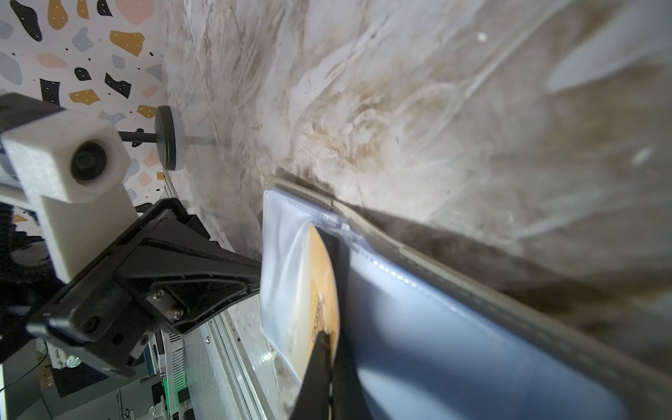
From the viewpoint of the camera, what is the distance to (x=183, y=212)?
0.643 ft

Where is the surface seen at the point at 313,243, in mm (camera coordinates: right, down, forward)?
(-8, 16, 112)

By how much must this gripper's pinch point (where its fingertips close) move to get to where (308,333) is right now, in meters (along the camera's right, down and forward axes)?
(-0.010, 0.008, 0.024)

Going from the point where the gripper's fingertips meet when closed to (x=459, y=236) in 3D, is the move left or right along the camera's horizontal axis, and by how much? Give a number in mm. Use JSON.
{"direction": "right", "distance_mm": 38}

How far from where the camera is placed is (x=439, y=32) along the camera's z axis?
0.067m

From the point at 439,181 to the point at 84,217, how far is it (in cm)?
19.2

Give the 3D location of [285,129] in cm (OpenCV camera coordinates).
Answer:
(-2.6, -4.2, 13.4)

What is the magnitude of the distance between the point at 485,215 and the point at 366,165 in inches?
1.71

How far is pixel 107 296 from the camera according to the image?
0.429 ft

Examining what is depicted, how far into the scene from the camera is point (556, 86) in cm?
5.0

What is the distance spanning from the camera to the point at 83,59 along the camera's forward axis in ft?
1.466

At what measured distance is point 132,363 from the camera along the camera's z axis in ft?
0.503

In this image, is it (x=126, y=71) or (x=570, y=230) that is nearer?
(x=570, y=230)

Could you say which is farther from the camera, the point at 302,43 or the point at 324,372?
the point at 302,43

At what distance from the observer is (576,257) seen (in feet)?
0.165

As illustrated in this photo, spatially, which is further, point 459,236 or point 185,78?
point 185,78

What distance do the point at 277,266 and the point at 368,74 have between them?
10.8 cm

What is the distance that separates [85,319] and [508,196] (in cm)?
19.0

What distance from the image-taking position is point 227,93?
0.199 m

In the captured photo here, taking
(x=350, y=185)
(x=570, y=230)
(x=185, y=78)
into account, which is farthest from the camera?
(x=185, y=78)

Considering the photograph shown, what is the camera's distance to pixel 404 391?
3.34 inches

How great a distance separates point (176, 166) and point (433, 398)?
50.7 cm

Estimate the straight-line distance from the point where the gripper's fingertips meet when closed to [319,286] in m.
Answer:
0.022

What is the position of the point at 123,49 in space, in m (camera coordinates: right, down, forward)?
(-0.417, -0.298, 0.472)

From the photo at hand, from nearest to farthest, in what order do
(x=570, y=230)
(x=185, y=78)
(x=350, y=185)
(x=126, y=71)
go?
(x=570, y=230), (x=350, y=185), (x=185, y=78), (x=126, y=71)

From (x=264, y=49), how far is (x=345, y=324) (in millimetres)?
153

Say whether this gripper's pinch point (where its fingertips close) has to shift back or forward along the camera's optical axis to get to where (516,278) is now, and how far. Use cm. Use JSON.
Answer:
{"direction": "back", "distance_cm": 3.6}
